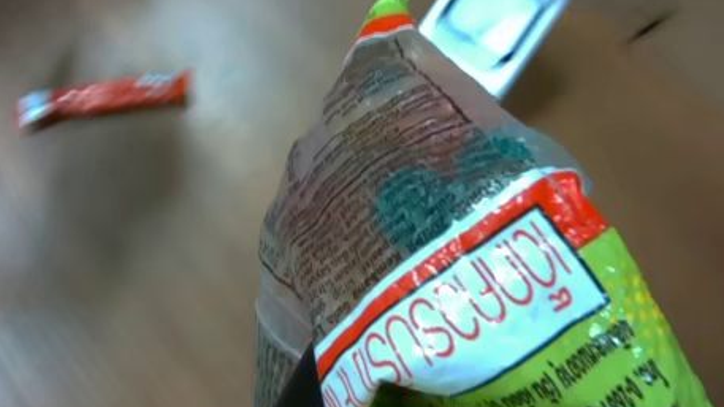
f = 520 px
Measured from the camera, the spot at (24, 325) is 41.2 centimetres away.
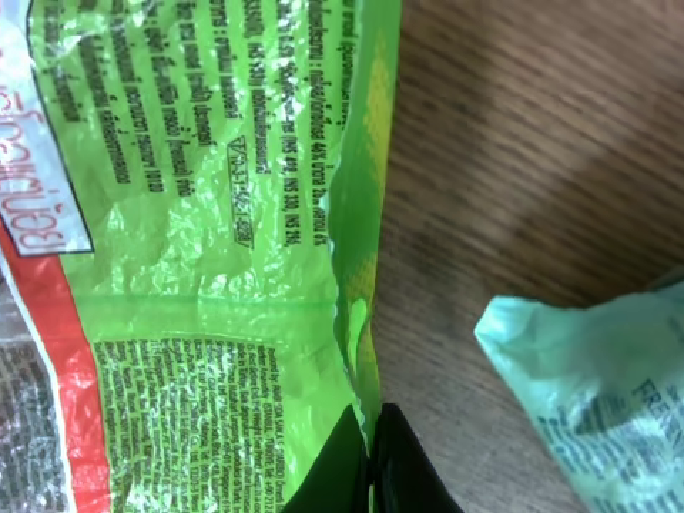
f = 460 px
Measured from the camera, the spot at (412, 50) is 9.3 centimetres away.
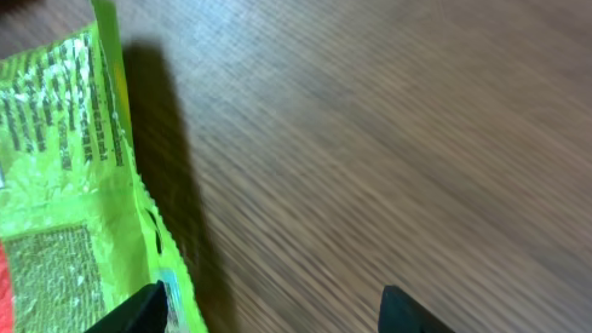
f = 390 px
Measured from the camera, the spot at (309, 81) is 14.0 centimetres away.
